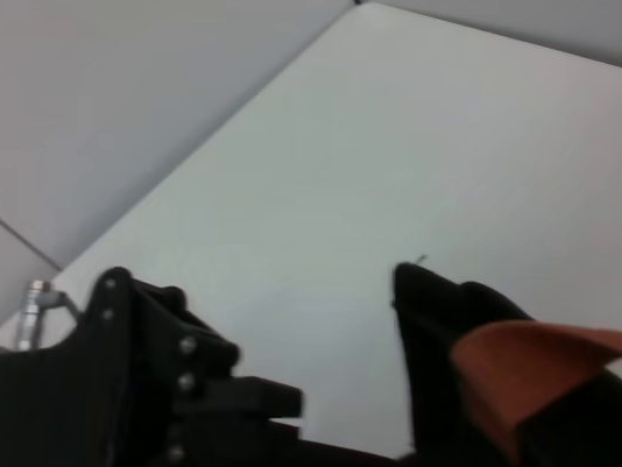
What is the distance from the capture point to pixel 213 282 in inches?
21.50

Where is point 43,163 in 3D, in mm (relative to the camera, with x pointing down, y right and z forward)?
(-63, -241, 639)

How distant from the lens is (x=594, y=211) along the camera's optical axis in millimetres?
413

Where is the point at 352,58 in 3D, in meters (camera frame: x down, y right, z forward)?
(-0.159, 0.038, 0.642)

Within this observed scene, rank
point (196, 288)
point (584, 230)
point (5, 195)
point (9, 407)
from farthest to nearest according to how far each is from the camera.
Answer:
point (5, 195) → point (196, 288) → point (584, 230) → point (9, 407)

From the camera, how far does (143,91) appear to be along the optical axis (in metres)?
0.662

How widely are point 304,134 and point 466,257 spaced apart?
218 millimetres

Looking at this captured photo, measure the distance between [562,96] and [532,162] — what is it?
0.060 meters

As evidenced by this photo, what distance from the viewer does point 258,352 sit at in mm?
481

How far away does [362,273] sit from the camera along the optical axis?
47.7 centimetres

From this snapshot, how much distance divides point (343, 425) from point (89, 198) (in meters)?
0.380

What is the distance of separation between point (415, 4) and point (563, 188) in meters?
0.281

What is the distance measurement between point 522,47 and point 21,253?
47.7 cm

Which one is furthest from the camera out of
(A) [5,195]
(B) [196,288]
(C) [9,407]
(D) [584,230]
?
(A) [5,195]

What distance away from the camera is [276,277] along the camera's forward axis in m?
0.515

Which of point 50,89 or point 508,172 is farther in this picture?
point 50,89

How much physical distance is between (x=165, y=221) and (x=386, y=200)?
8.62 inches

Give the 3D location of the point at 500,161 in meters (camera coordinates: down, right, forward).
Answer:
(-0.048, 0.127, 0.474)

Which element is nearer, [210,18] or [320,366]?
[320,366]

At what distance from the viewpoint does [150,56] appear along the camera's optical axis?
65.1 cm

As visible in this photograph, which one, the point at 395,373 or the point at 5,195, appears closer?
the point at 395,373

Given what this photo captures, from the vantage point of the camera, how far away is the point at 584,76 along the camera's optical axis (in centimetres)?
48.5

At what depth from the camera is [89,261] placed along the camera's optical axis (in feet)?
2.102
